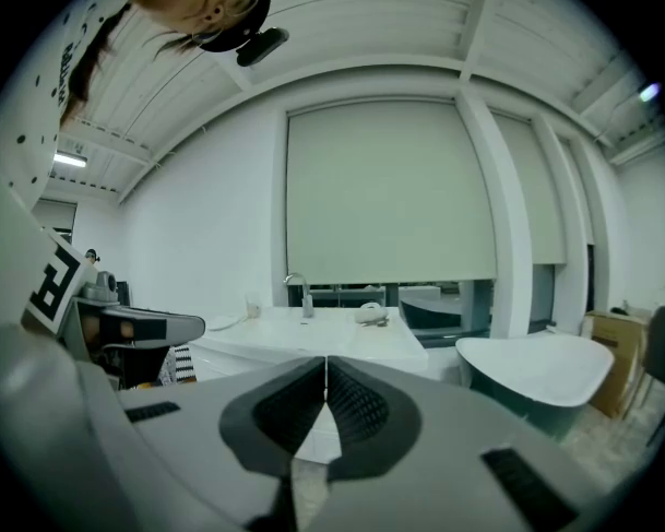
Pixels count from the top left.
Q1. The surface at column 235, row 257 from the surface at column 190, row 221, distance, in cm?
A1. I get 70 cm.

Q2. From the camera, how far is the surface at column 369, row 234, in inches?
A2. I'd estimate 43 in.

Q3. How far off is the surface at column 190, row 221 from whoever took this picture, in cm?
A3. 119 cm or so.

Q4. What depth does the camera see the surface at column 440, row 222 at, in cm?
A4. Close to 99 cm.

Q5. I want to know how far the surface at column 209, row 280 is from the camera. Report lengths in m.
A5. Around 1.12 m.

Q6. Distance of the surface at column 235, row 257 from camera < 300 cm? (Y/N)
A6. Y

